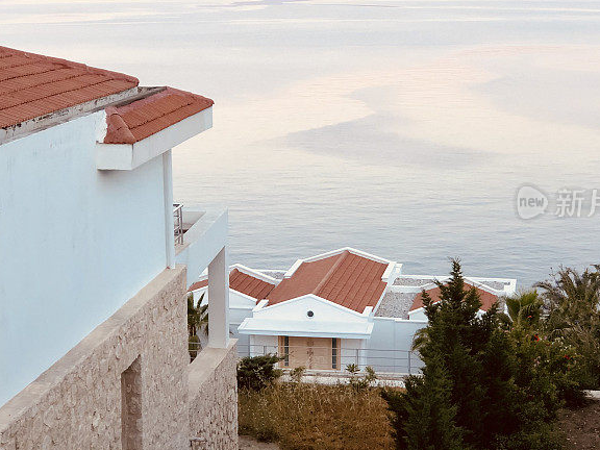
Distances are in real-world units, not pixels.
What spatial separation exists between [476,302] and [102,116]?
7531 mm

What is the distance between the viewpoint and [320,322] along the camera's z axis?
2979cm

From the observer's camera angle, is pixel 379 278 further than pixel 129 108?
Yes

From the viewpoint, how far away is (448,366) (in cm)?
1394

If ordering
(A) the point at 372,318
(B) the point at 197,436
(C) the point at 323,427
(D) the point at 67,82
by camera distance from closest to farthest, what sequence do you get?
(D) the point at 67,82 → (B) the point at 197,436 → (C) the point at 323,427 → (A) the point at 372,318

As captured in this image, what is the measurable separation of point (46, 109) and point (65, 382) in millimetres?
2487

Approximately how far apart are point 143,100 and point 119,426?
12.0 feet

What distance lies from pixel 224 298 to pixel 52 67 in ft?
18.0

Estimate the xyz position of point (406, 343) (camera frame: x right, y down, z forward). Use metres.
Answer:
(3.30, 3.65, 30.18)

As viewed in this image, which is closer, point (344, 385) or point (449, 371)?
point (449, 371)

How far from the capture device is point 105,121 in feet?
32.1

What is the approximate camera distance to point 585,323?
32.7 metres

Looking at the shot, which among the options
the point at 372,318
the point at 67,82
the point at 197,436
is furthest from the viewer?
the point at 372,318

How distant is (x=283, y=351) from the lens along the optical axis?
3082cm

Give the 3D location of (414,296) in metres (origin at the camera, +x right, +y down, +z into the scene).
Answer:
(3.87, 2.42, 33.12)

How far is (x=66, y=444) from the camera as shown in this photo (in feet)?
29.5

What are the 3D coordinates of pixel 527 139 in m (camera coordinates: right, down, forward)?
(17.62, -6.65, 75.03)

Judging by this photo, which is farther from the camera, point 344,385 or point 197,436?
point 344,385

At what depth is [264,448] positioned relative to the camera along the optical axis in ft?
55.5

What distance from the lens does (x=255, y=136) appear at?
7501 cm

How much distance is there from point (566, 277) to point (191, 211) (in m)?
24.6

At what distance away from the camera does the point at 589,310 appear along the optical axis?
33.7m

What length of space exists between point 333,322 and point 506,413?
15.4m
